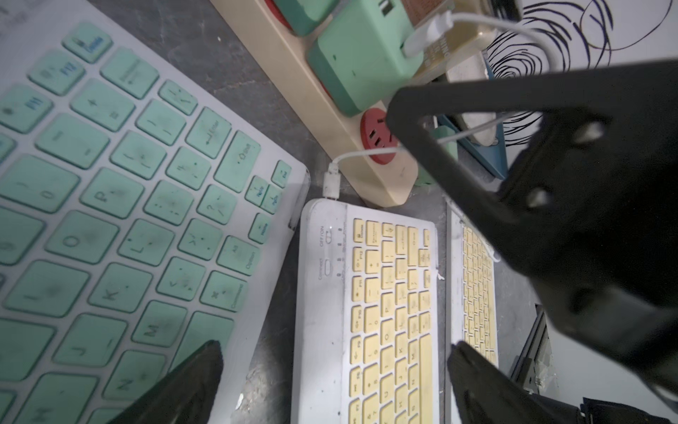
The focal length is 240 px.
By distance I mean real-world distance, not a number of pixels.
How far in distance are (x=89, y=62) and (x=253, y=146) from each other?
2.56 inches

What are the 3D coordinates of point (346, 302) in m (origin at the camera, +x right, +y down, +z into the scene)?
(0.006, 0.052, 0.149)

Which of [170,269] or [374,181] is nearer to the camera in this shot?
[170,269]

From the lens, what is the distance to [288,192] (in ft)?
0.460

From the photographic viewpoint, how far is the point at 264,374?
11.7 cm

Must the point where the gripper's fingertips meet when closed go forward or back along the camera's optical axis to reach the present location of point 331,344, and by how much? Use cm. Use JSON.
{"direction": "forward", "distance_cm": 4.2}

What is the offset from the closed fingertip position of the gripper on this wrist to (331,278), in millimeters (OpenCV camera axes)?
(-4, -14, 47)

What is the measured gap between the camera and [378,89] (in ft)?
0.393

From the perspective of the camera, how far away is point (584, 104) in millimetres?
65

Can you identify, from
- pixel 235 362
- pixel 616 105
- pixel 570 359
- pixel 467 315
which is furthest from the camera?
pixel 570 359

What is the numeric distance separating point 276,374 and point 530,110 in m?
0.148

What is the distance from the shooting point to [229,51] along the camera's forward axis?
5.18 inches

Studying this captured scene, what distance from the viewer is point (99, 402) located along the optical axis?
80mm

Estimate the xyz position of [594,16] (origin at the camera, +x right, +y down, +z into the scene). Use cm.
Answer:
(51.2, -36.9, 47.0)

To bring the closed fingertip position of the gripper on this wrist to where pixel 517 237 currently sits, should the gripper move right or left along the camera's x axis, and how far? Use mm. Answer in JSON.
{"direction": "right", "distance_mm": 60}

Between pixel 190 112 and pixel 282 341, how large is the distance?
11.6cm

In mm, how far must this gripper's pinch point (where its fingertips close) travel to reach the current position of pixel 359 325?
63

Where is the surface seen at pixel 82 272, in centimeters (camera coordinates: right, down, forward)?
(-8.7, 1.9, 8.1)

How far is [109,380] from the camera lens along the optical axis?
0.269 feet

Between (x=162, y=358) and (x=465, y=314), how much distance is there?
0.292 metres

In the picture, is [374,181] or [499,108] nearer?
[499,108]

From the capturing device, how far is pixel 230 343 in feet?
0.357

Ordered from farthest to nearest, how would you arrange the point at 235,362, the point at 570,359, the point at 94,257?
the point at 570,359, the point at 235,362, the point at 94,257

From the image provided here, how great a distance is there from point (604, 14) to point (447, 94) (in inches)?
27.29

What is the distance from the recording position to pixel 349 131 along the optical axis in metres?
0.148

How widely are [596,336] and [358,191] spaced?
5.41 inches

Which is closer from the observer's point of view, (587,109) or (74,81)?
(587,109)
